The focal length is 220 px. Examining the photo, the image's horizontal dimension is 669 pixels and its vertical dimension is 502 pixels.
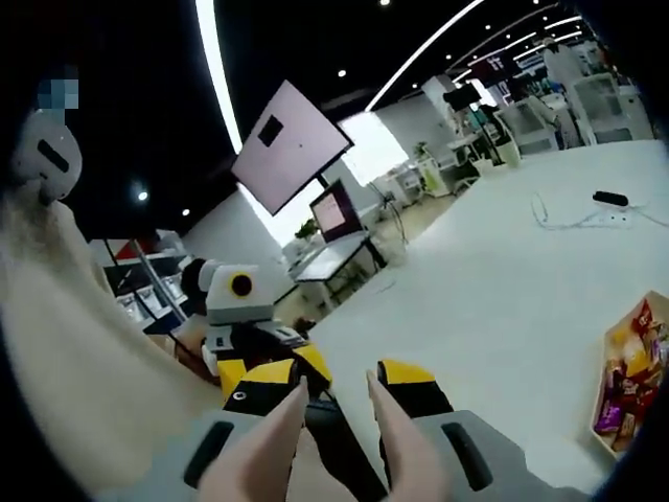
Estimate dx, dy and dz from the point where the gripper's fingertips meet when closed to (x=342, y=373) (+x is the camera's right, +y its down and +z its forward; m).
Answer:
(-0.004, 0.135, 0.200)

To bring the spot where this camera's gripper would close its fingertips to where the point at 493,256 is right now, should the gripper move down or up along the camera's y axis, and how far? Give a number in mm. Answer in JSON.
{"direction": "up", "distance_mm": 58}

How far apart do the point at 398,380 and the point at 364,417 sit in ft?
0.759

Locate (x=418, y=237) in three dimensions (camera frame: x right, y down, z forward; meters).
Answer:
(0.246, -0.061, 0.641)

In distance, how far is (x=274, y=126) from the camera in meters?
0.683

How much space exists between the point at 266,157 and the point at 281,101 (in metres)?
0.246

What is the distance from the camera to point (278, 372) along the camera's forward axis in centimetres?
8.5

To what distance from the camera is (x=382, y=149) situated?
14.534ft

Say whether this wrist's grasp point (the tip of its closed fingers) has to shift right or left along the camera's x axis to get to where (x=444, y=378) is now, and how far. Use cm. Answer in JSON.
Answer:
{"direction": "right", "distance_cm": 13.5}

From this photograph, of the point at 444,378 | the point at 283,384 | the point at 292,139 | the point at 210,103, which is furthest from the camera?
the point at 210,103

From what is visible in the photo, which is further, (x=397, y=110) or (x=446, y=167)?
(x=397, y=110)

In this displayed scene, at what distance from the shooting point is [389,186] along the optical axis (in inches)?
160.09

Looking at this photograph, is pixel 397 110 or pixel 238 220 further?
pixel 397 110

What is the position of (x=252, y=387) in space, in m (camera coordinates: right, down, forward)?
(-0.034, 0.052, 0.073)

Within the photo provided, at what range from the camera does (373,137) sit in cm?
434.3

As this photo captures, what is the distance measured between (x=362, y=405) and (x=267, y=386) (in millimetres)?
251

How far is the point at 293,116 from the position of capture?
2.075ft

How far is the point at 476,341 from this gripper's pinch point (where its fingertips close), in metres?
0.251

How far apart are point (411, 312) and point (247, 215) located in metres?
3.924

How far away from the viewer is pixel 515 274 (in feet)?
1.077

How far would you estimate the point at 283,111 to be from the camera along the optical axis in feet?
2.063

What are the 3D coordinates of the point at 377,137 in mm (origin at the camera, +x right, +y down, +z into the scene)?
(888, -2678, 4336)

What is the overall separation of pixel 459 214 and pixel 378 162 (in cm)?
438.7

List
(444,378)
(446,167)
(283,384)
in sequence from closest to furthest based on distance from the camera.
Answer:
(283,384)
(444,378)
(446,167)

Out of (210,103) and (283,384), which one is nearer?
(283,384)

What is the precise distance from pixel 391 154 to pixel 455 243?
15.332 feet

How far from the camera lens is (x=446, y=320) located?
0.333 meters
